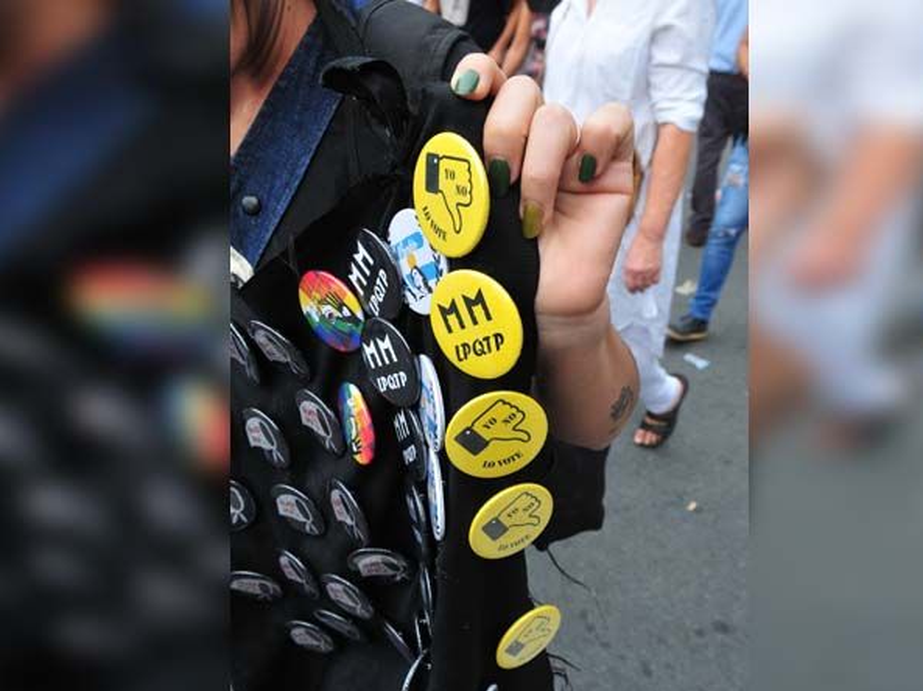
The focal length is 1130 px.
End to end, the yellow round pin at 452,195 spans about 5.8 centimeters.
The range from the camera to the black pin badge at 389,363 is 60.2 centimeters.
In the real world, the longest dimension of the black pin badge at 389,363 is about 4.9 centimeters.
